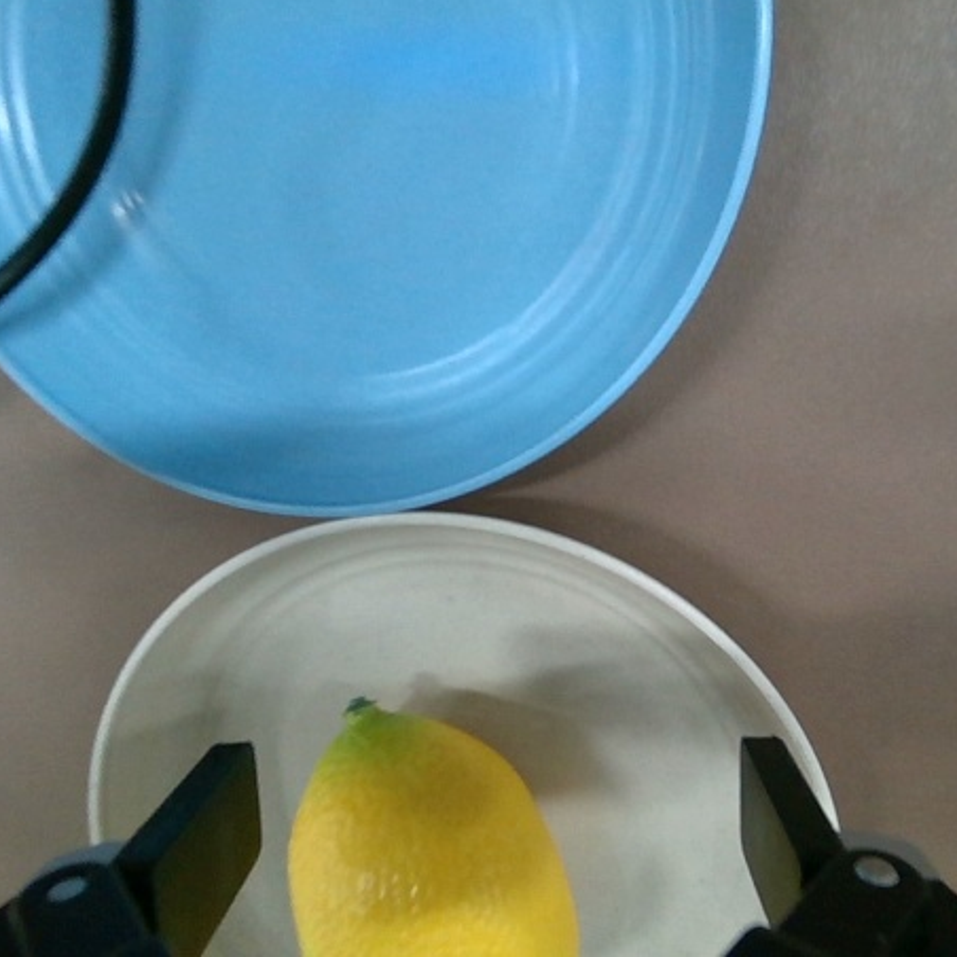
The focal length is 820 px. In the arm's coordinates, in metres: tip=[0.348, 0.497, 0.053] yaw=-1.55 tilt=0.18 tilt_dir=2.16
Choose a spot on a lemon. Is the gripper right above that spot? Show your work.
Lemon: at (435, 841)
Where the gripper would land: (534, 662)
Error right in the picture ≈ -0.014 m
Error up in the picture ≈ -0.023 m
Picture right, in the arm's axes = (cos(yaw), sin(yaw)) = (cos(-1.55), sin(-1.55)) = (0.021, -1.000)
Picture up, in the arm's axes = (-sin(yaw), cos(yaw)) = (1.000, 0.021)
Move = error right * picture right + error up * picture up = -0.014 * (0.021, -1.000) + (-0.023) * (1.000, 0.021) = (-0.023, 0.014) m
Target = tip + move = (0.348, 0.497) + (-0.023, 0.014) = (0.325, 0.511) m
Distance to move = sqrt((-0.023)^2 + 0.014^2) = 0.027 m
Lined up (within 0.02 m)? 0.027 >= 0.02, so no
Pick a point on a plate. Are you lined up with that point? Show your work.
Plate: at (604, 627)
Where the gripper would land: (534, 662)
Error right in the picture ≈ 0.017 m
Error up in the picture ≈ 0.010 m
Picture right, in the arm's axes = (cos(yaw), sin(yaw)) = (cos(-1.55), sin(-1.55)) = (0.021, -1.000)
Picture up, in the arm's axes = (-sin(yaw), cos(yaw)) = (1.000, 0.021)
Move = error right * picture right + error up * picture up = 0.017 * (0.021, -1.000) + 0.010 * (1.000, 0.021) = (0.010, -0.017) m
Target = tip + move = (0.348, 0.497) + (0.010, -0.017) = (0.358, 0.480) m
Distance to move = sqrt(0.010^2 + (-0.017)^2) = 0.01972 m
Lined up (within 0.02 m)? 0.01972 < 0.02, so yes
